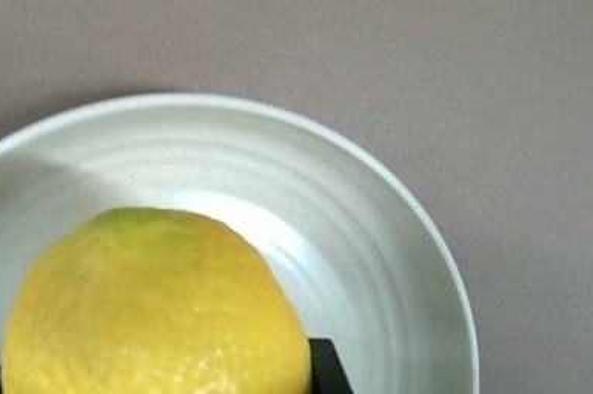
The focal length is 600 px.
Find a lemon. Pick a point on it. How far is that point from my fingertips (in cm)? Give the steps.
Where the fingertips would meet: at (178, 379), depth ≈ 16.4 cm
Lemon: at (157, 348), depth ≈ 9.9 cm
Forward = object depth − fingertip depth = 9.9 − 16.4 = -6.5 cm
Right of the fingertips ≈ 0.1 cm
Down from the fingertips ≈ -3.0 cm
Straight-line distance = √(forward² + right² + down²) = √((-6.5)² + 0.1² + (-3.0)²) = 7.2 cm
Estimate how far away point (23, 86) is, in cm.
17.6
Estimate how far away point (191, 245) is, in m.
0.113
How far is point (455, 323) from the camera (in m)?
0.187
